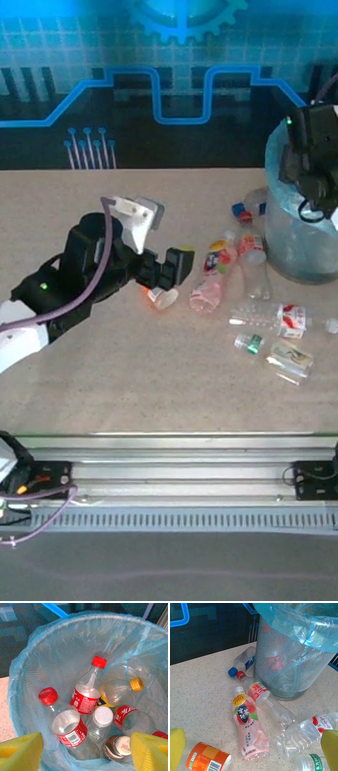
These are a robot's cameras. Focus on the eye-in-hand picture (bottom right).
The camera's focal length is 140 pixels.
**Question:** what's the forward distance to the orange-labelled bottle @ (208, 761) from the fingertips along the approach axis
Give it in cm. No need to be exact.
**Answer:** 11 centimetres.

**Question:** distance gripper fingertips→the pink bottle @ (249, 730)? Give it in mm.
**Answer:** 247 millimetres.

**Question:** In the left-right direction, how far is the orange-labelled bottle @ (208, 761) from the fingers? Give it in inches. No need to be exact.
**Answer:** Left by 3 inches.

